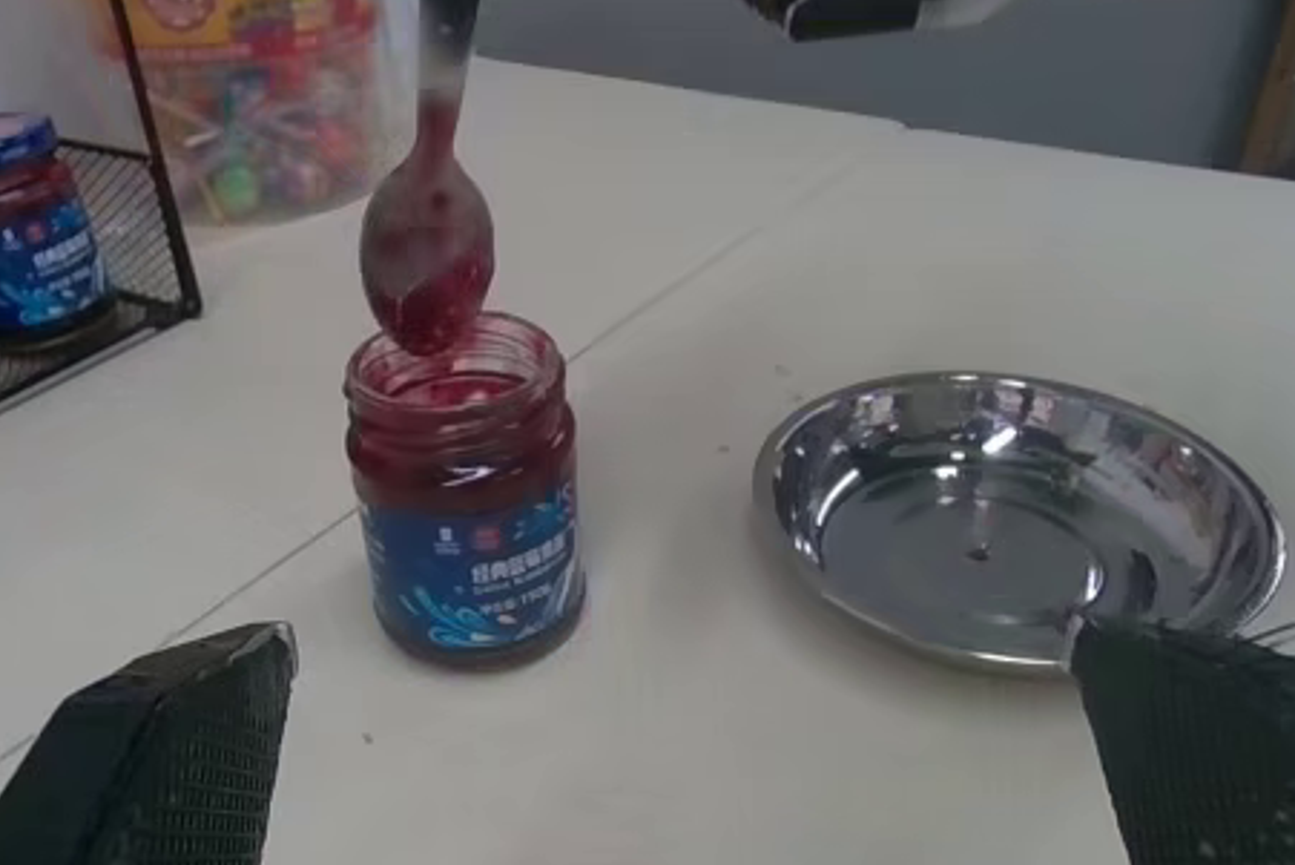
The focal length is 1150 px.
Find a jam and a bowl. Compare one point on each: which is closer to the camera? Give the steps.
Jam: at (460, 432), depth ~ 25.7 cm
Bowl: at (977, 512), depth ~ 33.9 cm
Depths: 25.7 < 33.9
Answer: jam
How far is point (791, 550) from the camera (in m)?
0.302
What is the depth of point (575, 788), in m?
0.267
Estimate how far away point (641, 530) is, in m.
0.347
